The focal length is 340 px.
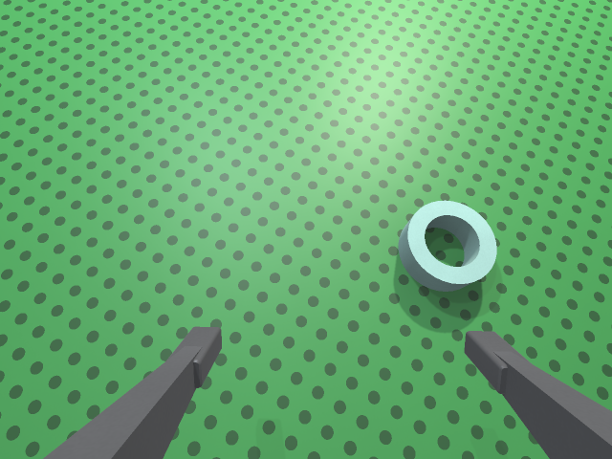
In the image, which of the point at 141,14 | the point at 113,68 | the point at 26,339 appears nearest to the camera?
the point at 26,339

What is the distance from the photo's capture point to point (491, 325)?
0.20 m

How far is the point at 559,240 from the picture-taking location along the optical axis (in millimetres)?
220

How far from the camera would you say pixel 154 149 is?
0.23m

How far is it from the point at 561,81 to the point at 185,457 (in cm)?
36.9

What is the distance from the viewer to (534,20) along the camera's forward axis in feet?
0.99

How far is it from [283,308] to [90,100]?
208mm

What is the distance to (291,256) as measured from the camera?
0.683 feet

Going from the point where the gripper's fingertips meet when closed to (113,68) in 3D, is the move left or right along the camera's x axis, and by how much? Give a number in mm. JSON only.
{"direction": "left", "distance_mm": 161}

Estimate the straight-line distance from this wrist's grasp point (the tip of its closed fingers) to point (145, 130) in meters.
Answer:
0.21

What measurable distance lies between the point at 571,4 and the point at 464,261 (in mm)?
290

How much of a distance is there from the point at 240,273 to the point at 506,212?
17.8 centimetres

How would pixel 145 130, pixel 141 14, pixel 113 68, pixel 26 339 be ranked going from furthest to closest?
pixel 141 14 → pixel 113 68 → pixel 145 130 → pixel 26 339

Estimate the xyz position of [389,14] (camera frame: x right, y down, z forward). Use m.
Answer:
(0.073, -0.188, 0.298)

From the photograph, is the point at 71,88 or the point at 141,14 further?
the point at 141,14

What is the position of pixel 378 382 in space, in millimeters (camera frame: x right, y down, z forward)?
(39, 83, 183)

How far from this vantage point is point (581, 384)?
18.6 cm

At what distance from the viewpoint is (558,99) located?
0.875 ft

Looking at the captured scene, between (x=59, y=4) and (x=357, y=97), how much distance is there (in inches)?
10.40

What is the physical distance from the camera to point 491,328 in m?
0.20

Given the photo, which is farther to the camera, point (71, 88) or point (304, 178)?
point (71, 88)

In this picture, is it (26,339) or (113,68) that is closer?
(26,339)

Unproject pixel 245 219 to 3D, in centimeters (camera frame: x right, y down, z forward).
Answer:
(-3.9, -0.6, 21.7)

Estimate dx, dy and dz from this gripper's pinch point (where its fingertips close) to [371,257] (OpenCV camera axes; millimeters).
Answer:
(28, -21, 94)

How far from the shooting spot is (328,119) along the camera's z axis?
251mm

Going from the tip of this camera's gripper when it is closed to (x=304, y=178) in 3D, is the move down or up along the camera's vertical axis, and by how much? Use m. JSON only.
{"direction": "up", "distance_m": 0.073}

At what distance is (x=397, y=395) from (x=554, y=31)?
334 mm
